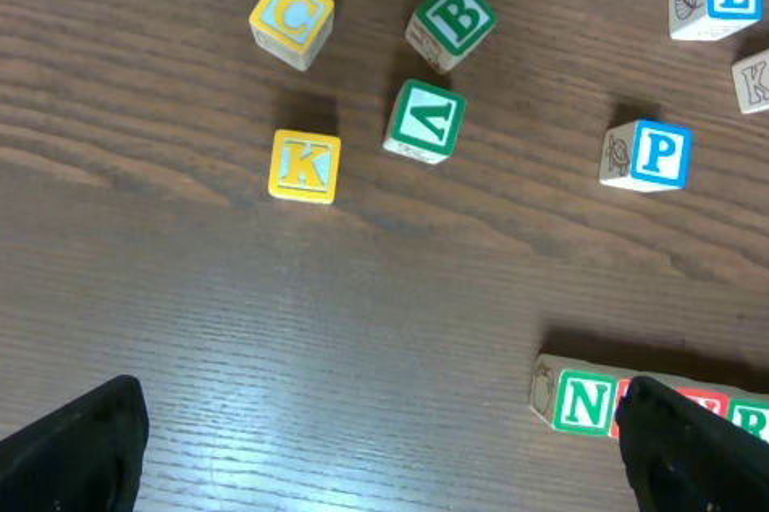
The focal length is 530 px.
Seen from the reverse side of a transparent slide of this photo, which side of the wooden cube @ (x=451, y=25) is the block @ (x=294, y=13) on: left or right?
Right.
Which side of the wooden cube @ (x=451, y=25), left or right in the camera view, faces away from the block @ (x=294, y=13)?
Right.
